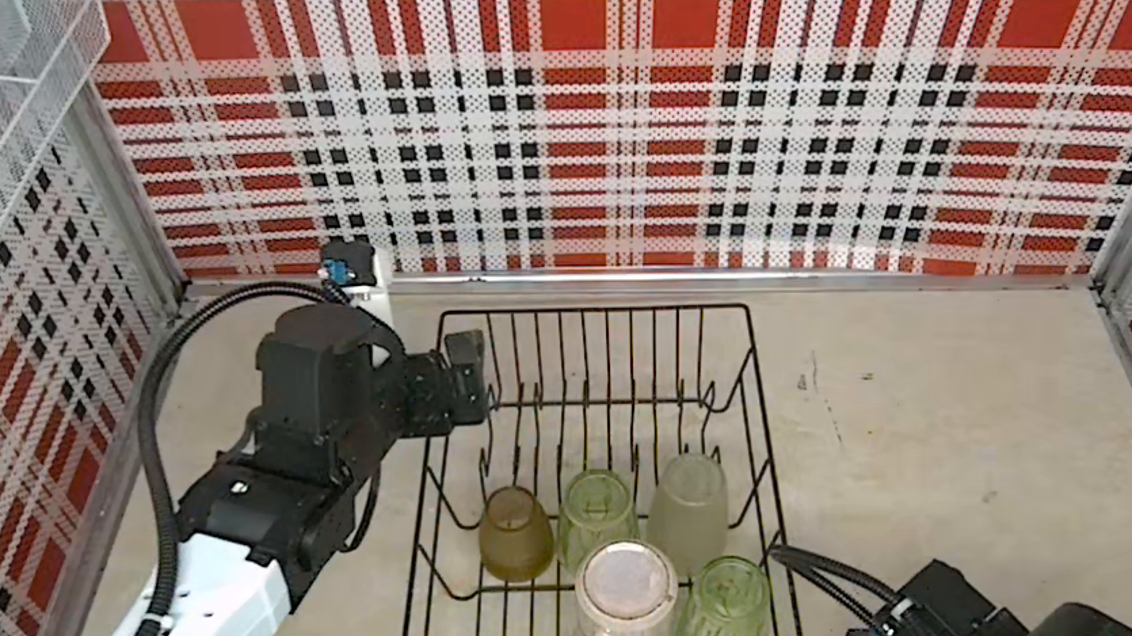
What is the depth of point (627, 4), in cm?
99.8
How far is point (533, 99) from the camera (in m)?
1.10
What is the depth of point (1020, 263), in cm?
125.9
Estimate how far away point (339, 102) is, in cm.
108.5
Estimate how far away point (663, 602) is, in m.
0.81
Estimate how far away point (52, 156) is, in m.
1.04
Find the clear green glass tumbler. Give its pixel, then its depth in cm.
(724, 621), 78.6 cm
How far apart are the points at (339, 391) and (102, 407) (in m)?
0.69
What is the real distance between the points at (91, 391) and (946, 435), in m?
0.95
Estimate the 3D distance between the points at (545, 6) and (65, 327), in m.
0.61
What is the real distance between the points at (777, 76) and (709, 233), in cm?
24.1
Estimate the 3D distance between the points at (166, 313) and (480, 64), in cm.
53.4
